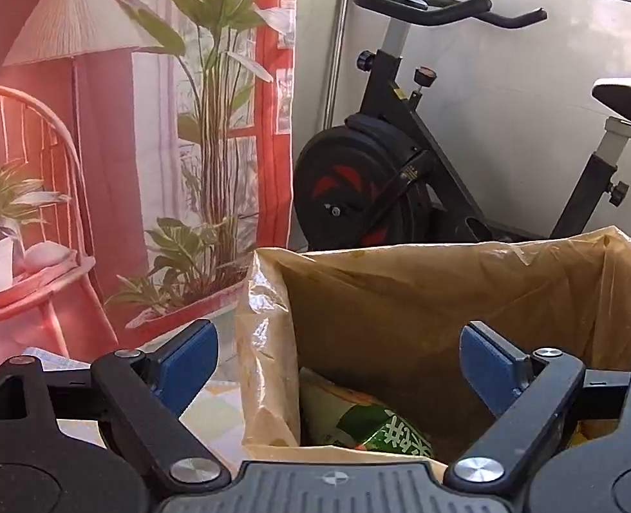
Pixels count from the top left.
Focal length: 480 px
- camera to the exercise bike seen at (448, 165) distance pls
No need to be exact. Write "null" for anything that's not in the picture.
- 106 cm
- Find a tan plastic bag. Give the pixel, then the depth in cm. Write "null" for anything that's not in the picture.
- (474, 294), 33 cm
